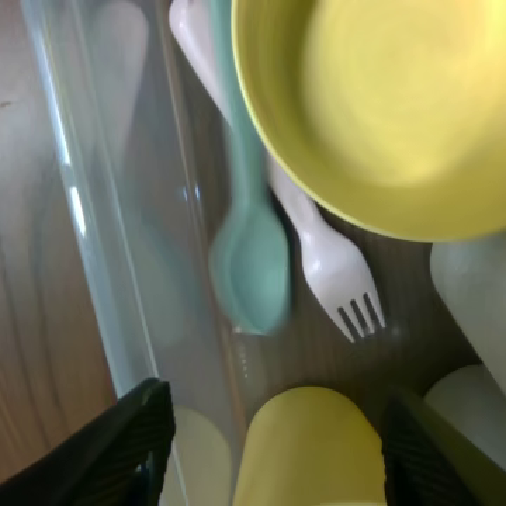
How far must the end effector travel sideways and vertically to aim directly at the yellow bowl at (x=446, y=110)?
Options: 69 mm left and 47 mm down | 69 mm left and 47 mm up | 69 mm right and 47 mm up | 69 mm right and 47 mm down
69 mm right and 47 mm up

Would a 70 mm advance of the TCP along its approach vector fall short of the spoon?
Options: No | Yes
Yes

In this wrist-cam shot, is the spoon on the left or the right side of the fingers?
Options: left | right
left

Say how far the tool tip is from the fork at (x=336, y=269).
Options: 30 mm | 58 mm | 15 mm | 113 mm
113 mm

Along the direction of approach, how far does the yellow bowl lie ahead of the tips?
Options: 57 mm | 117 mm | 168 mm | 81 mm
117 mm

